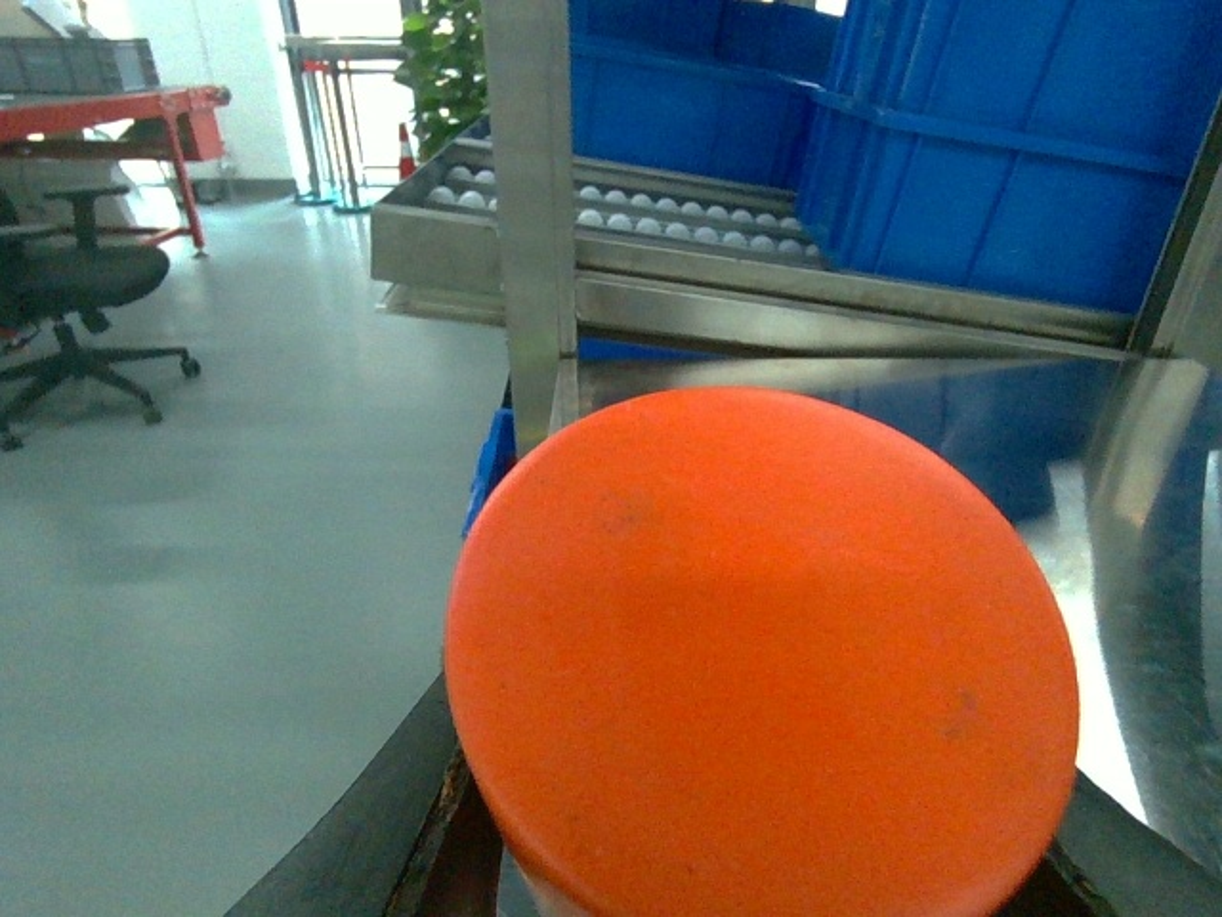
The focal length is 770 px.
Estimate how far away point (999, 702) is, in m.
0.062
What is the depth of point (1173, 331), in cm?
74.1
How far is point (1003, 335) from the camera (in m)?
0.768
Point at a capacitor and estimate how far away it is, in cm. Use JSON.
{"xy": [764, 650], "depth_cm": 6.2}
